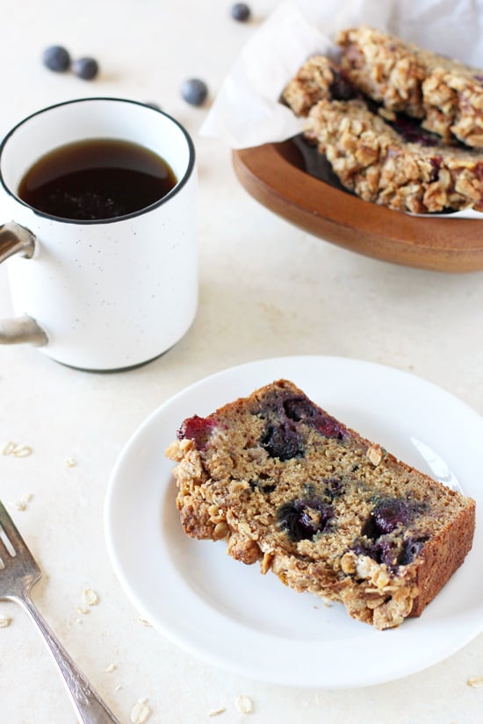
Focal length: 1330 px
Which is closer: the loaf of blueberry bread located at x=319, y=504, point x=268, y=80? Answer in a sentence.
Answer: It looks like the loaf of blueberry bread located at x=319, y=504 is nearer.
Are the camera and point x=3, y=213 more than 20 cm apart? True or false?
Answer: true
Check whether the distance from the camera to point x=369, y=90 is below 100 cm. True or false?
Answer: true
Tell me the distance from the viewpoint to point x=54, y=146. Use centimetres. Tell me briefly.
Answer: Around 54.7 cm.
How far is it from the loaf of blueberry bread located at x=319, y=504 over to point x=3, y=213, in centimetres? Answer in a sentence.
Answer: It's about 16.4 cm.
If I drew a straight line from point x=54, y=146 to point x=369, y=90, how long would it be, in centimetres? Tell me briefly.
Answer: Somewhere around 16.4 cm.
